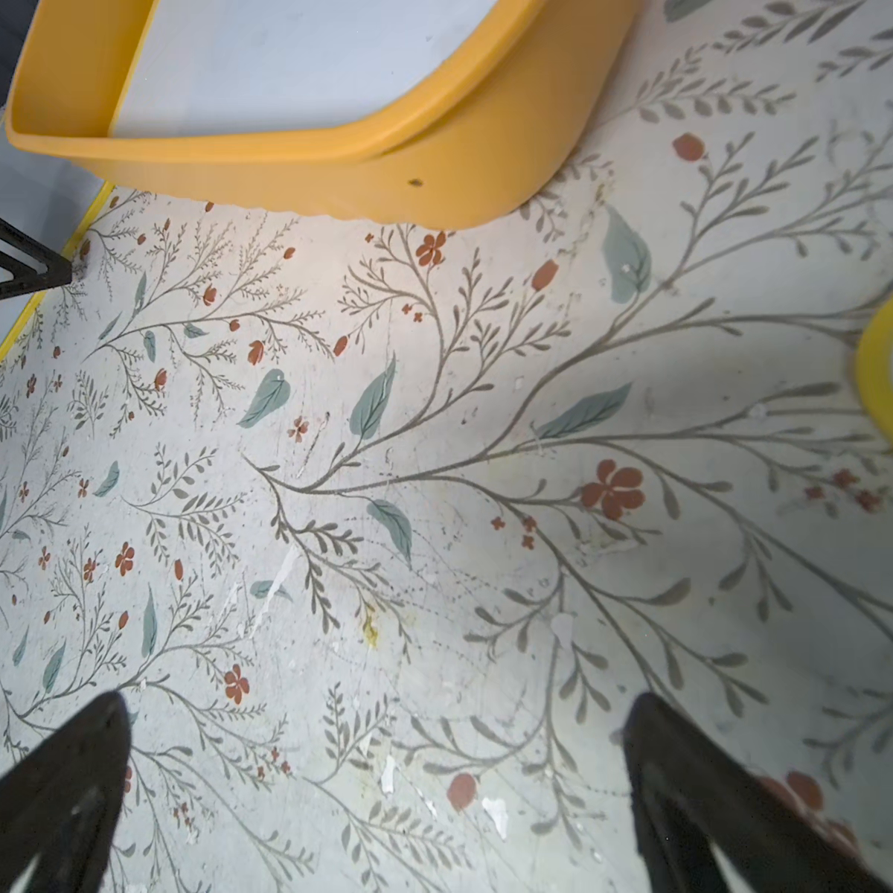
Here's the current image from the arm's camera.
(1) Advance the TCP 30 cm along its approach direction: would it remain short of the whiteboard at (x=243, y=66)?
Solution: Nope
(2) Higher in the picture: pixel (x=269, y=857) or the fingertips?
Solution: In the picture, the fingertips appear higher than pixel (x=269, y=857).
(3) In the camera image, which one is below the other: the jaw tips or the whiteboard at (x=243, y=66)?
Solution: In the camera image, the jaw tips are below the whiteboard at (x=243, y=66).
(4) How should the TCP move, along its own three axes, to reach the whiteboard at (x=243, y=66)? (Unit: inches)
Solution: The hand-frame displacement from the fingertips to the whiteboard at (x=243, y=66) is 2.8 in to the left, 5.1 in up and 9.2 in forward.
